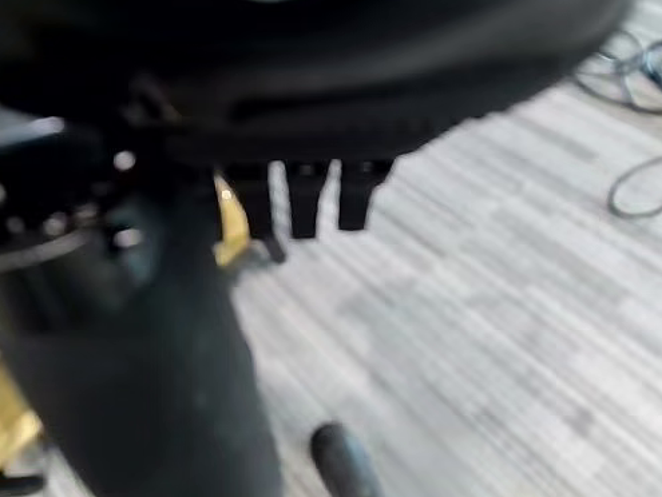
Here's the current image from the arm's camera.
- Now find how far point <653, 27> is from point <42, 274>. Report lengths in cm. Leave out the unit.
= 100.6
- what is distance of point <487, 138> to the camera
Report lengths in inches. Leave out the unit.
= 28.4
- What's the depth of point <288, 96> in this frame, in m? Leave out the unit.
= 0.050
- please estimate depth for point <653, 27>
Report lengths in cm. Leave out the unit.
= 74.5
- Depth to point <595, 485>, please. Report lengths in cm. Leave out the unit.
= 51.4
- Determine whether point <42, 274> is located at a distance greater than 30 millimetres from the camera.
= yes
